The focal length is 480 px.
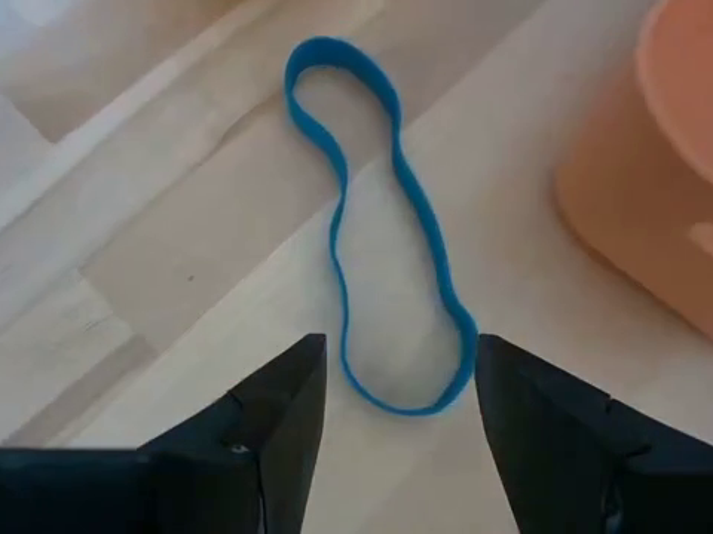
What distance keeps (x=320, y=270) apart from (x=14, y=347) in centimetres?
11.5

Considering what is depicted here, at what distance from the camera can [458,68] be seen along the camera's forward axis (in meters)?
0.21

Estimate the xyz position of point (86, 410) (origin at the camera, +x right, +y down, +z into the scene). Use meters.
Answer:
(-0.097, 0.051, 0.168)

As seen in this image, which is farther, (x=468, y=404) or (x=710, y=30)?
(x=710, y=30)

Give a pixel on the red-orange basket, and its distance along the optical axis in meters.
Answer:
(710, 193), 0.123 meters

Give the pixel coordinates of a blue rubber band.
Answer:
(383, 223)

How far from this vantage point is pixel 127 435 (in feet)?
0.55

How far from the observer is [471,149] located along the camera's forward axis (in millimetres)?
206

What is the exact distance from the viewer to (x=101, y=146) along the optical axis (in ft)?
0.62

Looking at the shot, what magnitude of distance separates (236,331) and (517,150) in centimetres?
13.9

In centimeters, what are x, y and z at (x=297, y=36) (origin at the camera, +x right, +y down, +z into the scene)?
(-2.6, -10.0, 20.8)

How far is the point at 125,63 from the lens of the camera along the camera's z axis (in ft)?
0.65

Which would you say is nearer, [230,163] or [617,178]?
[617,178]

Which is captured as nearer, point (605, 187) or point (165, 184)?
point (605, 187)

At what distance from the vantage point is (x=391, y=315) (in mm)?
187

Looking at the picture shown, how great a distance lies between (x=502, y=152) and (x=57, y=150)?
0.18 metres

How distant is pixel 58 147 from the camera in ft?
0.61

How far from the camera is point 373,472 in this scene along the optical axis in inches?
6.86

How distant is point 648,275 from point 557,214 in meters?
0.04
